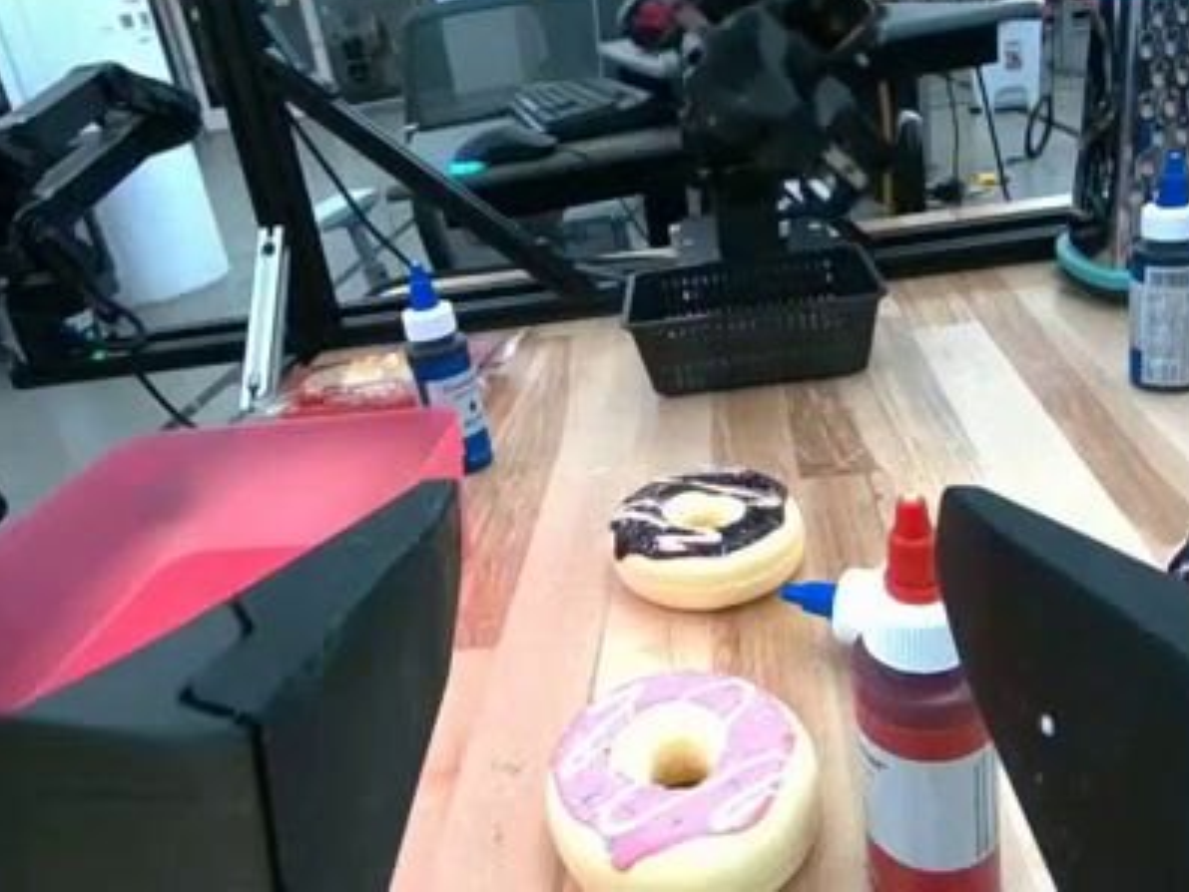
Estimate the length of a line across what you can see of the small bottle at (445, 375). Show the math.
Real size ≈ 11.8 cm
Edges: (410, 269), (476, 468)
Size in pixels = √((476 − 410)² + (468 − 269)²) = 210 px
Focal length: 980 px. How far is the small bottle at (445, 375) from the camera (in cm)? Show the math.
Distance = focal length × real size / size in pixels = 980 × 11.8 / 210 = 55.1 cm
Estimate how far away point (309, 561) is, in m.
0.083
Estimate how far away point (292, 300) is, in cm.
78.7
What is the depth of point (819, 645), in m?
0.368
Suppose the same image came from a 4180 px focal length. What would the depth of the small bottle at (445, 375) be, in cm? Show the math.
Distance = focal length × real size / size in pixels = 4180 × 11.8 / 210 = 234.9 cm
